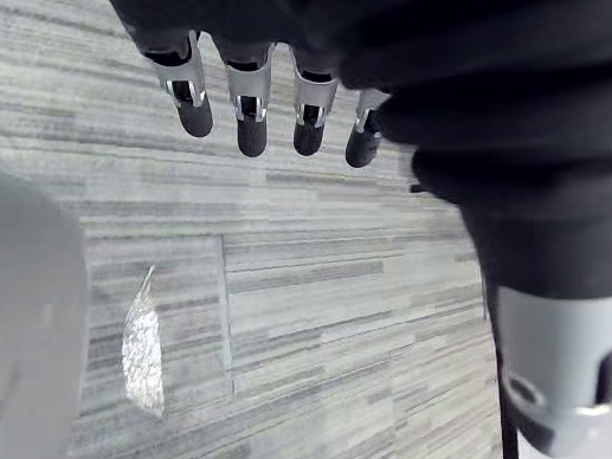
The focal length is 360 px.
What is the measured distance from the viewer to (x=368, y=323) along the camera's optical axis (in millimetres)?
771

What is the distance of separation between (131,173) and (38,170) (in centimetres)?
10.9

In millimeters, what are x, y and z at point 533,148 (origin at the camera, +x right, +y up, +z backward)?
(34, 12, -53)

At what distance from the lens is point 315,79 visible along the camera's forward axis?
0.463 ft

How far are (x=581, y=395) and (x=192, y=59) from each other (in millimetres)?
153

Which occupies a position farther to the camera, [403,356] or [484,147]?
[403,356]

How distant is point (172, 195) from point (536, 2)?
0.571m

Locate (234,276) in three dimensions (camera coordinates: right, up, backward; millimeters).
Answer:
(-120, -79, -609)

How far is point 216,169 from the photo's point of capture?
23.92 inches

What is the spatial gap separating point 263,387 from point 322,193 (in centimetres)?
37.9

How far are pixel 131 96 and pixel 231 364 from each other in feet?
1.466

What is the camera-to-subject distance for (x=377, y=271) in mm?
799

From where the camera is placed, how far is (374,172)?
830mm

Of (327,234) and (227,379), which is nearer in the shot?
(227,379)

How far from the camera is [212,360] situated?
0.573 meters

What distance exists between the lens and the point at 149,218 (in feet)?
1.774

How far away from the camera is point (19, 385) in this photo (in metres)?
0.110

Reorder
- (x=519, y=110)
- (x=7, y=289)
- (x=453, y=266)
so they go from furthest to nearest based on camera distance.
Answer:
(x=453, y=266) > (x=7, y=289) > (x=519, y=110)

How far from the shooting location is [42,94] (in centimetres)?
48.3

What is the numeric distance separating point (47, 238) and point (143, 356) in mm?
459

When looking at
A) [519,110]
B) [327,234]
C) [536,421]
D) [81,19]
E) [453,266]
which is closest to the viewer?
[519,110]

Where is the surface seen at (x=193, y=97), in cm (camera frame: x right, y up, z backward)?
(-5.0, 5.9, -15.9)
